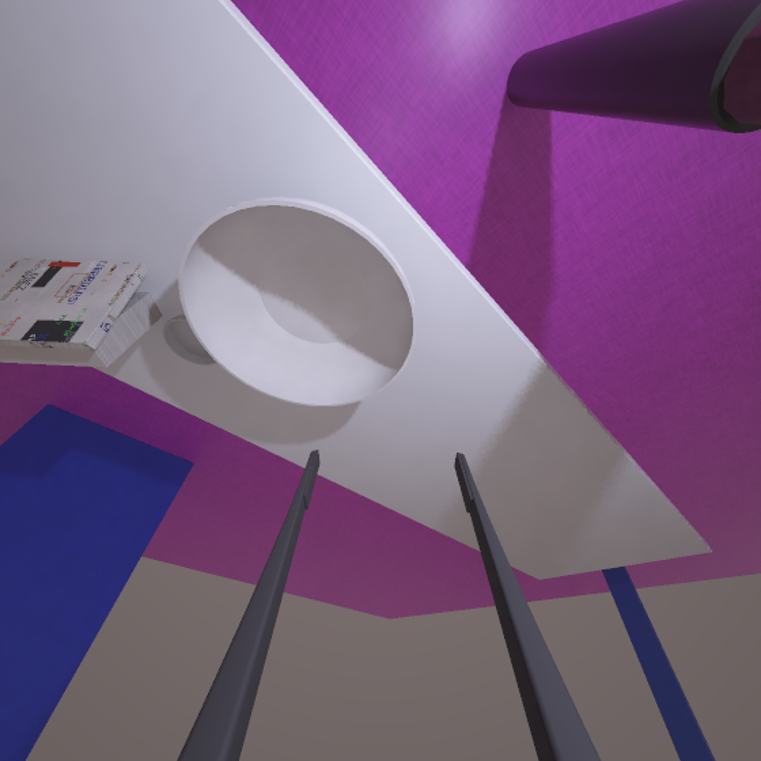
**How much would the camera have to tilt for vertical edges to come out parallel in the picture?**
About 46°.

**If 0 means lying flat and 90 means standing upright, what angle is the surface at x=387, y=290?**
About 38°.

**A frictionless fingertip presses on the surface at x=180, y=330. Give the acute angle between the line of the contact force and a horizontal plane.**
About 89°.

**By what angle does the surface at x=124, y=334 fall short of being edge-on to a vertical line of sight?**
About 0°.

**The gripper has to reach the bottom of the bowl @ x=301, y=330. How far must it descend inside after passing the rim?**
About 7.0 cm.

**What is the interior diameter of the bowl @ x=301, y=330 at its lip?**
About 24.7 cm.

